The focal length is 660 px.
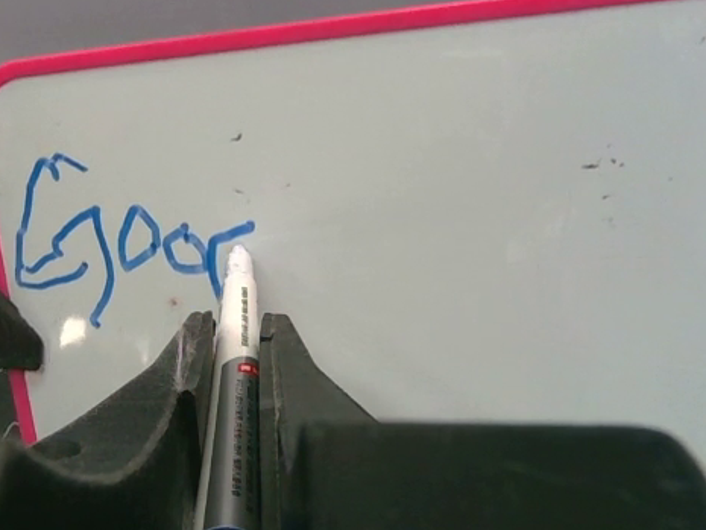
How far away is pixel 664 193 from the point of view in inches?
7.30

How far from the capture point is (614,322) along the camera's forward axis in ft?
0.64

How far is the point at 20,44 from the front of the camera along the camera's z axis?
0.71 metres

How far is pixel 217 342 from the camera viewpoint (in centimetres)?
14.1

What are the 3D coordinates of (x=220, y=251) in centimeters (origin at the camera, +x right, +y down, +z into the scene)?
(-4.2, -0.4, 20.6)

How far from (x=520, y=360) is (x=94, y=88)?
154 millimetres

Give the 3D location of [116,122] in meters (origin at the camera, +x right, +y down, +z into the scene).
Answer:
(-0.075, -0.045, 0.199)

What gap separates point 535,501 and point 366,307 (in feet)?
0.56

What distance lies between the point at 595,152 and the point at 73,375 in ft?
0.60

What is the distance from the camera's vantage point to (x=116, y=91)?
0.20 meters

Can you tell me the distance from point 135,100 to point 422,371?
0.400 ft

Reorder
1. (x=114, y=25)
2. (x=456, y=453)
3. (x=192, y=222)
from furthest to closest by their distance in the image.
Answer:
(x=114, y=25) → (x=192, y=222) → (x=456, y=453)

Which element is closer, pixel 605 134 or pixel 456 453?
pixel 456 453

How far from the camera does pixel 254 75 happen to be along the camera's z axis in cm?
19.1

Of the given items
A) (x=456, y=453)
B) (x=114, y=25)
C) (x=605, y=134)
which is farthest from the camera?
(x=114, y=25)

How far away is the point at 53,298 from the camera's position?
0.22 metres

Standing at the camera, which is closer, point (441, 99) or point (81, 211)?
point (441, 99)

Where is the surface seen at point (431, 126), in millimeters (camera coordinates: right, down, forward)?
(22, -39, 189)

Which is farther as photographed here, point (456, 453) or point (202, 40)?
point (202, 40)

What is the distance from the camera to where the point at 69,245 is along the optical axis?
0.693 ft

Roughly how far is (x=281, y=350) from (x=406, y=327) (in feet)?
0.30

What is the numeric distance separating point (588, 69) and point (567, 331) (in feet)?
0.24

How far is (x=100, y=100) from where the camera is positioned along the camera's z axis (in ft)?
0.65
